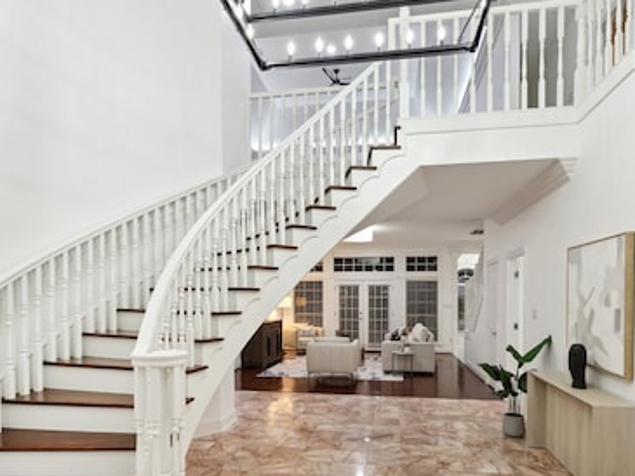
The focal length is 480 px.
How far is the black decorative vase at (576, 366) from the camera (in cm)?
359.4
